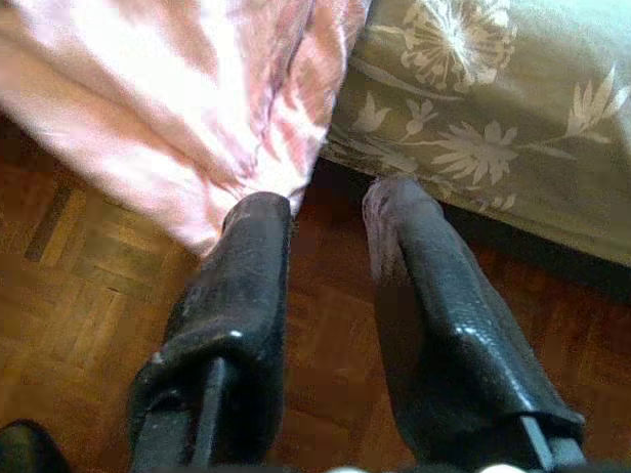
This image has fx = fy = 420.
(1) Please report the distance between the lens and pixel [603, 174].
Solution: 395 mm
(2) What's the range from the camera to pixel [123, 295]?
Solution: 663 mm
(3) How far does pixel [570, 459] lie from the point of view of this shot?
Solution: 63 mm
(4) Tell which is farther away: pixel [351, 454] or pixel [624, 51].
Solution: pixel [351, 454]
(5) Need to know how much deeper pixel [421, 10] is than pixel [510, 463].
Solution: 255 mm
